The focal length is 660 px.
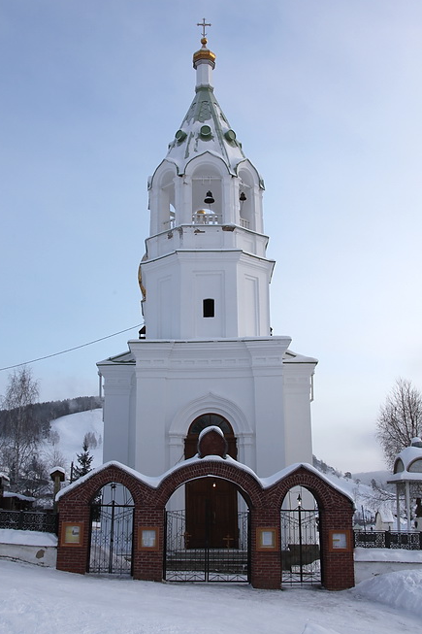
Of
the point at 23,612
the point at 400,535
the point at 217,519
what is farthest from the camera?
the point at 217,519

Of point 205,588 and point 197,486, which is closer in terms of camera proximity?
point 205,588

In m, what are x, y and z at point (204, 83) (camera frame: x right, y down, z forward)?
(-0.25, -8.57, 24.04)

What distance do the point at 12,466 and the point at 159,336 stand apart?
75.9 ft

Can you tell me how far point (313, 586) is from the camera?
14493 mm

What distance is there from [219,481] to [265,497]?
431 cm

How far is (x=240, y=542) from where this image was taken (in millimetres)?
17736

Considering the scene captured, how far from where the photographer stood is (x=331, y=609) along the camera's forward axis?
1191cm

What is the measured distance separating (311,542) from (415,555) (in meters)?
3.87

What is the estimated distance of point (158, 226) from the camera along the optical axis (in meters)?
22.0

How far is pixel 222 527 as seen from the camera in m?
18.3

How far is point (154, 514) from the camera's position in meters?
14.5

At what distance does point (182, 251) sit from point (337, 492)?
9156mm

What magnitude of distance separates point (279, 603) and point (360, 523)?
1323 inches

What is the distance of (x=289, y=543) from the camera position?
57.8 feet

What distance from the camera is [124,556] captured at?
1693cm

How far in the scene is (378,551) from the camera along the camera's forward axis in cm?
1475

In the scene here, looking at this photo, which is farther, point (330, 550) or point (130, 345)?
point (130, 345)

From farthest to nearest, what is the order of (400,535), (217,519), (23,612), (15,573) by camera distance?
1. (217,519)
2. (400,535)
3. (15,573)
4. (23,612)

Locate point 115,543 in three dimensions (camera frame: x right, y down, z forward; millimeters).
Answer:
(-2695, 6397, 18711)

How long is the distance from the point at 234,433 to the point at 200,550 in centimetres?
347

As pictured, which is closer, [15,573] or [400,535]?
[15,573]

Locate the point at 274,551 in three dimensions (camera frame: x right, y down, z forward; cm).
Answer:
(135, 504, 1426)
